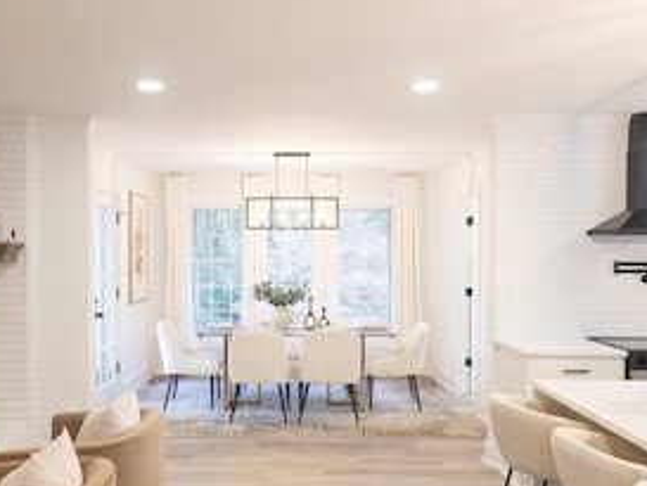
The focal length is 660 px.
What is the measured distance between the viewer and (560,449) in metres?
2.41

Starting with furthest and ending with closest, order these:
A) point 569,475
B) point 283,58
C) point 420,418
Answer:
point 420,418 > point 283,58 > point 569,475

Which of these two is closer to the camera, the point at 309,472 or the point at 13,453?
the point at 13,453

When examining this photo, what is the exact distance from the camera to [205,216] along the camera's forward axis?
8.47 m

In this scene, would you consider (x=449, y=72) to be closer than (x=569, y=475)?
No

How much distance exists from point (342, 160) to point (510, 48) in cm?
405

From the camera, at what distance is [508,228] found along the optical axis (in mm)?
5050

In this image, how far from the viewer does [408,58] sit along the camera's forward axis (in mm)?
3492

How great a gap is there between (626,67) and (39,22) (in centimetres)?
302

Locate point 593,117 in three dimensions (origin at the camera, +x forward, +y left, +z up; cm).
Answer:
(510, -197, 92)

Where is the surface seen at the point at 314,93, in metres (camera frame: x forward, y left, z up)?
(4.18, 0.07, 0.93)

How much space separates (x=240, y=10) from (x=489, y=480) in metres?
3.52

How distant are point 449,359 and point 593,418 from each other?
525cm

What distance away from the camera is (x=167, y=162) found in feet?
24.5

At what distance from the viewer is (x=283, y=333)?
6.56m

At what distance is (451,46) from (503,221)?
2.04 meters

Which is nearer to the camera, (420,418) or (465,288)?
(420,418)

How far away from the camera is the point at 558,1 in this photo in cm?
275

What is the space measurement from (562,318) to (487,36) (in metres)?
2.62

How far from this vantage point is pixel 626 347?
15.0 feet

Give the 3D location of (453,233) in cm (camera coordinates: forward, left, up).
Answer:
(763, -144, 10)

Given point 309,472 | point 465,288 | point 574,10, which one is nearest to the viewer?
point 574,10

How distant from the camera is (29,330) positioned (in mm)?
4797
